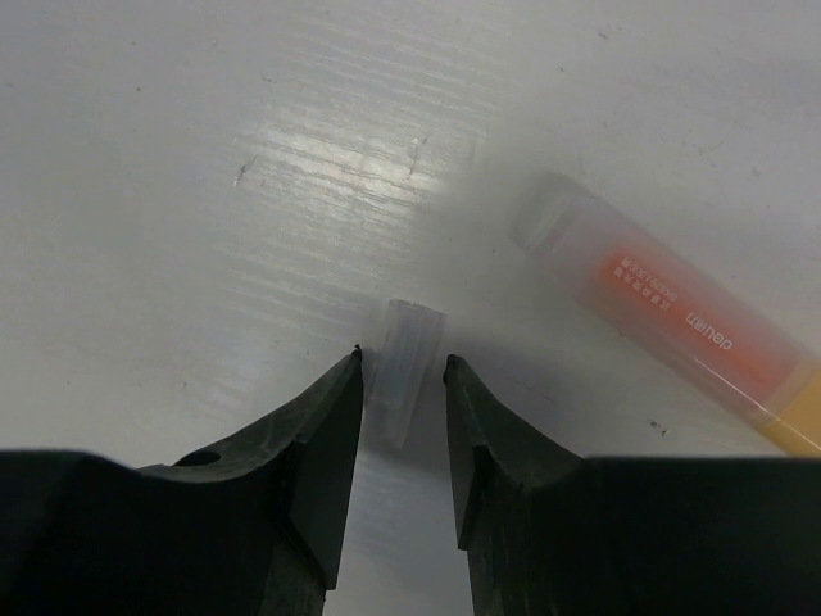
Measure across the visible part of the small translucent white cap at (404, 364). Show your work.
Real size ≈ 4.2 cm
Endpoints: (387, 439), (418, 305)
Size in pixels = √((418 - 387)² + (439 - 305)²) = 138 px
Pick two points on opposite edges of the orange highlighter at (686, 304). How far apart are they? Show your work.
Real size ≈ 2.6 cm
Endpoints: (652, 352), (708, 275)
Size in pixels = √((708 - 652)² + (352 - 275)²) = 95 px
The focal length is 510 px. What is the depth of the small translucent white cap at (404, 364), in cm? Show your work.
Distance from the camera = focal length × real size / size in pixels = 510 × 4.2 / 138 = 15.5 cm
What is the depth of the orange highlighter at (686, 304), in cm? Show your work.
Distance from the camera = focal length × real size / size in pixels = 510 × 2.6 / 95 = 14.0 cm
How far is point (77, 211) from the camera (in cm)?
14.7
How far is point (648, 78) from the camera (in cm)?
13.1
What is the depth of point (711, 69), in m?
0.129
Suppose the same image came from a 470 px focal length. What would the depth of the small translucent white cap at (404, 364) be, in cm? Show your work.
Distance from the camera = focal length × real size / size in pixels = 470 × 4.2 / 138 = 14.3 cm
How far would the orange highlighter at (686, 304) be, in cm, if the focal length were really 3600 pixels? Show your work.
Distance from the camera = focal length × real size / size in pixels = 3600 × 2.6 / 95 = 98.5 cm
